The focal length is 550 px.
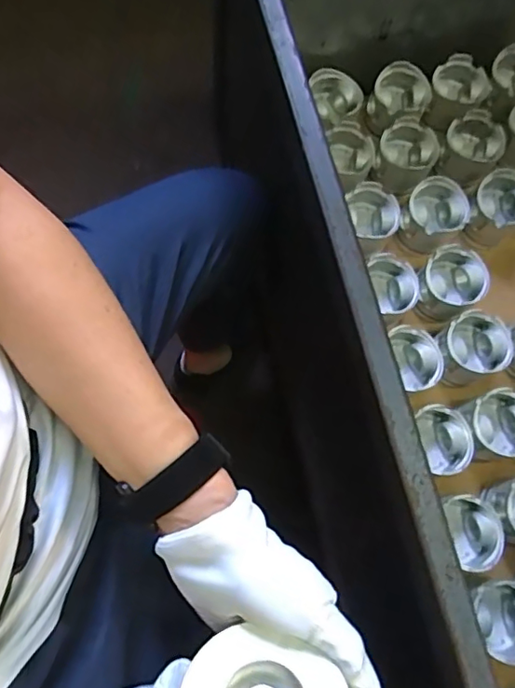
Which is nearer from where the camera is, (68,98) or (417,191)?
(417,191)

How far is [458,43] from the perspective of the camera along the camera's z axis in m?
1.039

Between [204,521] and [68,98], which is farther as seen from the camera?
[68,98]

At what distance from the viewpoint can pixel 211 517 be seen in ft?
0.973

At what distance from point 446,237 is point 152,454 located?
688mm

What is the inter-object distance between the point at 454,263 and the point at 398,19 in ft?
1.238

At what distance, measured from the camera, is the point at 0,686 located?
1.085 feet

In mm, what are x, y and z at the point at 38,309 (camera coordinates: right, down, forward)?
(-122, -19, 296)

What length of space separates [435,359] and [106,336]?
0.584 meters

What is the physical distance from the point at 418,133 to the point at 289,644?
31.80 inches

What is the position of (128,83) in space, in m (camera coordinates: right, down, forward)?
(-0.300, -0.589, 1.231)

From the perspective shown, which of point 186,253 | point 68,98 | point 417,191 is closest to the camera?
point 186,253

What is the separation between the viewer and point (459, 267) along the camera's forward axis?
84.8 cm

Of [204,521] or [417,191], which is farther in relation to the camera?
[417,191]

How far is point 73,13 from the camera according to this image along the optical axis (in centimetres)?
128.0

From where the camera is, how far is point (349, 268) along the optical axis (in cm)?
39.4

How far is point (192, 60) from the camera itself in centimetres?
122.6

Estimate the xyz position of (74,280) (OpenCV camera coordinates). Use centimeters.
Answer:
(-10.4, -3.6, 30.2)

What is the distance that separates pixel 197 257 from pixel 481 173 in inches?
22.28

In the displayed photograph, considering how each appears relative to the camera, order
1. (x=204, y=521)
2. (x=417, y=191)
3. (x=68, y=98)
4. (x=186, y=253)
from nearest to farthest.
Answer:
(x=204, y=521), (x=186, y=253), (x=417, y=191), (x=68, y=98)

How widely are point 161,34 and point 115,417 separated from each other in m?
1.230

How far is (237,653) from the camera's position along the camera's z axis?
0.300 meters

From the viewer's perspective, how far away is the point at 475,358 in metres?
0.832
